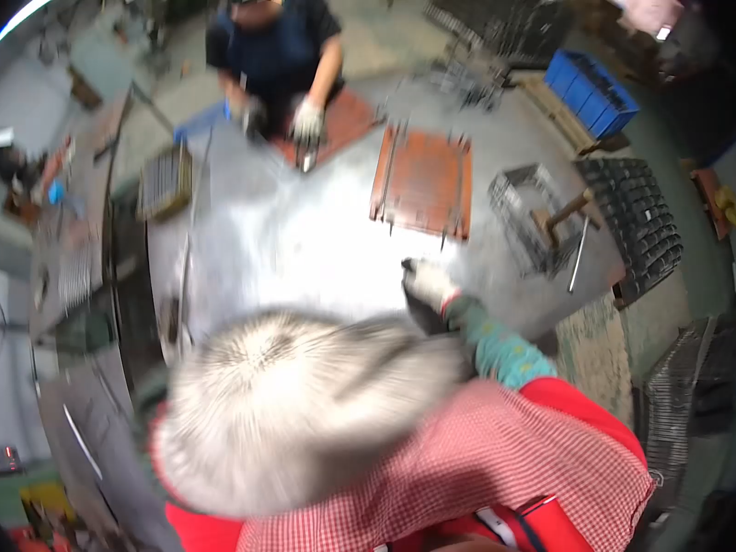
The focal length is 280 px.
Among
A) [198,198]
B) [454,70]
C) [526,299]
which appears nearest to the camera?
[526,299]

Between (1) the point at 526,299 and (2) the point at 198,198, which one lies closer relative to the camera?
(1) the point at 526,299

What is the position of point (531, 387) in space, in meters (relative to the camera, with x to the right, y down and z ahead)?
(0.204, 0.136, 0.289)

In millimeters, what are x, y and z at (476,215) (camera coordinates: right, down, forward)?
(271, -150, 659)

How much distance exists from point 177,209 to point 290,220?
14.26 inches

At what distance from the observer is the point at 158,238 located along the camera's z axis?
663 millimetres

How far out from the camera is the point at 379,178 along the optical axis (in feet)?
2.232

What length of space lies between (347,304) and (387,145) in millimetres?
430

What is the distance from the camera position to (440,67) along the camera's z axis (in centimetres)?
79.1

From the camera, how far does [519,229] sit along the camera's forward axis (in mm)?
631

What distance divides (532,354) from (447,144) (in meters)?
0.587

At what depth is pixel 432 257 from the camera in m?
0.640

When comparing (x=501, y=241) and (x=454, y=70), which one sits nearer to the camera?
(x=501, y=241)

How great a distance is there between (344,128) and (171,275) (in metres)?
0.637

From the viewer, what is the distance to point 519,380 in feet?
1.065

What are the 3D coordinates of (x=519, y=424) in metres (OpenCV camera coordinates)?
(0.133, 0.128, 0.196)

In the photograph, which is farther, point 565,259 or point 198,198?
point 198,198

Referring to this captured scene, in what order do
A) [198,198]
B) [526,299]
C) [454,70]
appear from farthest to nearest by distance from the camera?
[454,70] > [198,198] > [526,299]

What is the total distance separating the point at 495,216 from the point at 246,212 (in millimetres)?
646

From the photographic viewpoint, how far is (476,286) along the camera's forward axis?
623 mm

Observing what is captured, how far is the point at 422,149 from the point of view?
698 millimetres

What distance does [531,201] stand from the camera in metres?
0.645

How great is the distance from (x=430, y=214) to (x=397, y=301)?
220 mm
